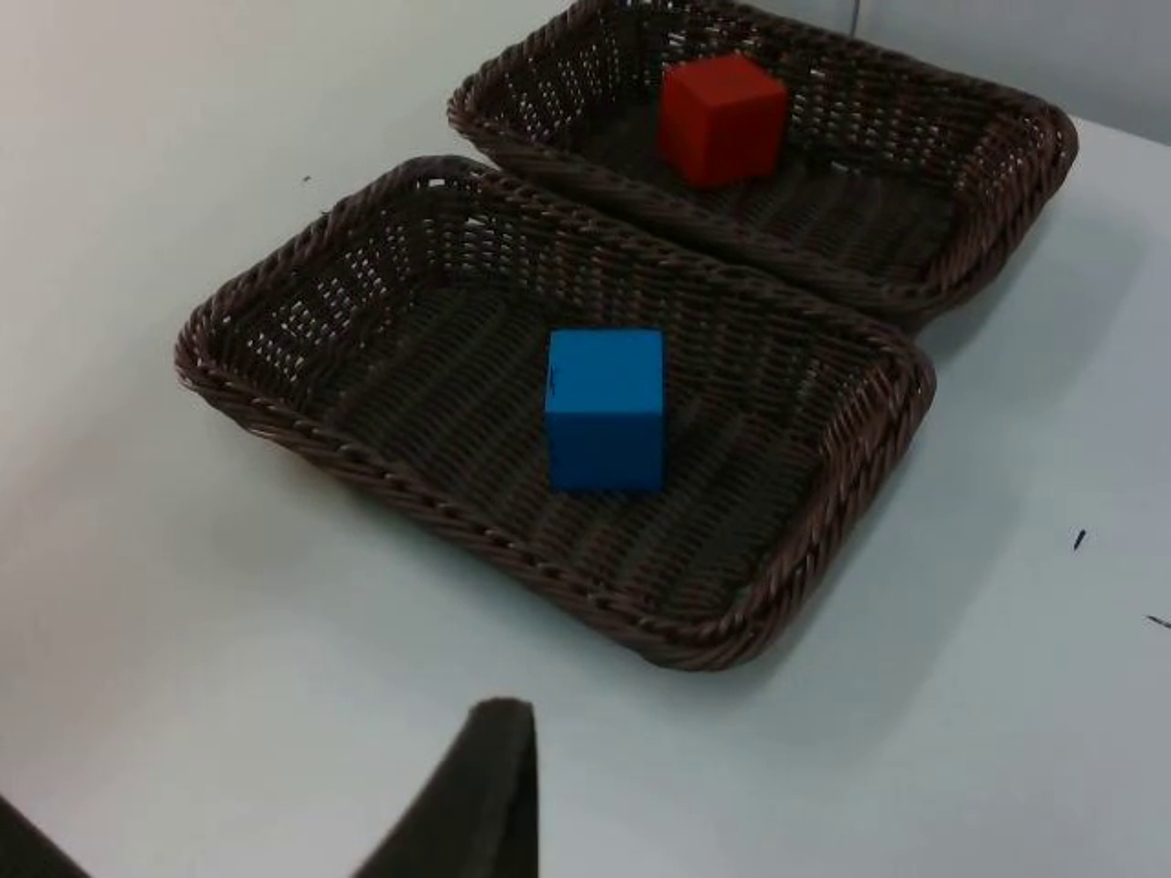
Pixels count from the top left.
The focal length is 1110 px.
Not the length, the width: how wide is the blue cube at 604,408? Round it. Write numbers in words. Five centimetres
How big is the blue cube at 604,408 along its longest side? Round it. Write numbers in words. Seven centimetres
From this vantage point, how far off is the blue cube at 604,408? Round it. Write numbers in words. Forty-five centimetres
